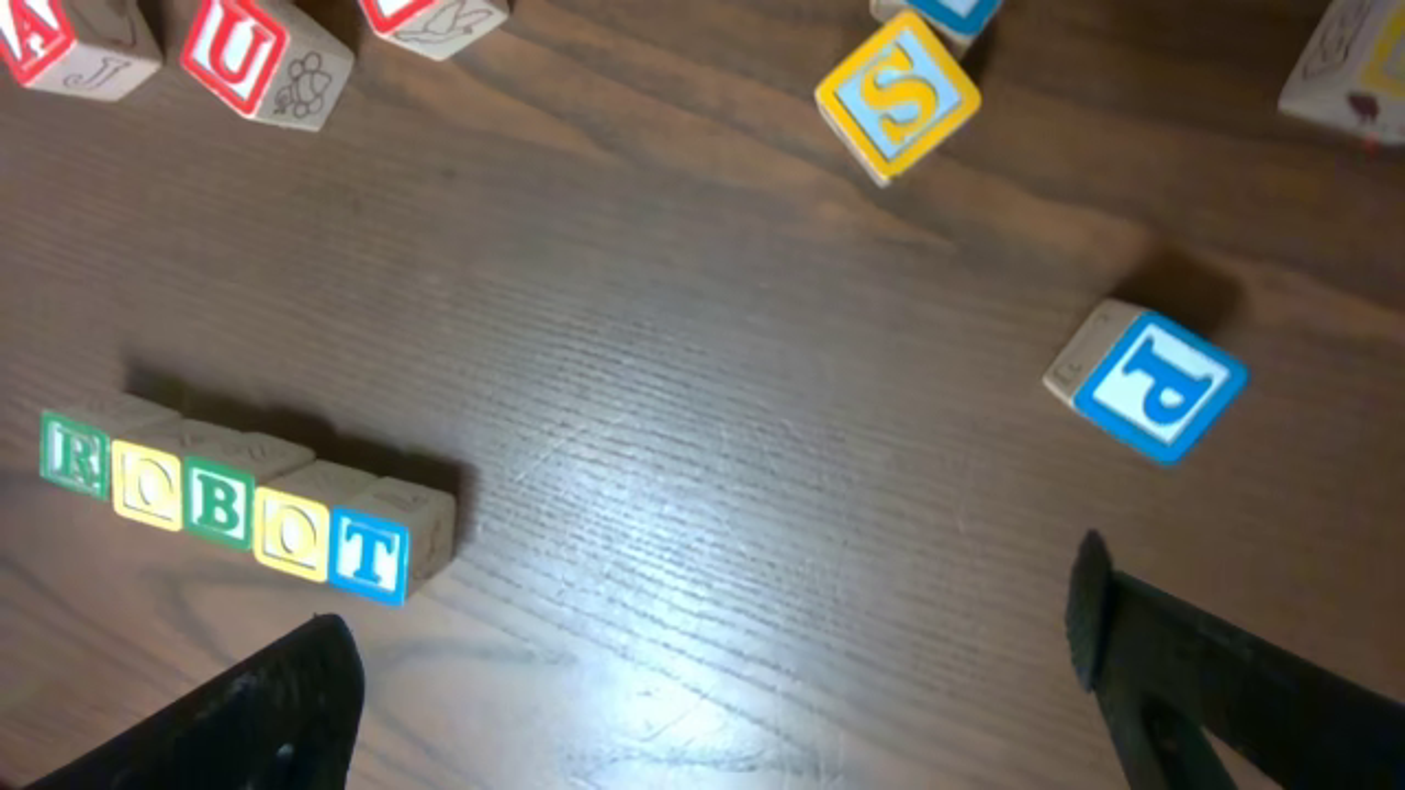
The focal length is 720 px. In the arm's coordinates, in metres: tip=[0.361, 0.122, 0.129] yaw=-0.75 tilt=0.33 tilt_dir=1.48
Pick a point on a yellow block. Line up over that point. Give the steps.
Yellow block: at (143, 468)
Going straight down, the gripper lands at: (787, 431)
Error right in the picture ≈ -0.224 m
Error up in the picture ≈ -0.020 m
Picture right, in the arm's axes = (cos(yaw), sin(yaw)) = (cos(-0.75), sin(-0.75)) = (0.732, -0.682)
Picture up, in the arm's axes = (-sin(yaw), cos(yaw)) = (0.682, 0.732)
Move = error right × picture right + error up × picture up = -0.224 × (0.732, -0.682) + (-0.020) × (0.682, 0.732) = (-0.178, 0.138) m
Goal = tip + move = (0.361, 0.122) + (-0.178, 0.138) = (0.183, 0.260) m
Distance to move = √((-0.178)² + 0.138²) = 0.225 m
Lined up before the move (within 0.02 m)? 0.225 ≥ 0.02, so no
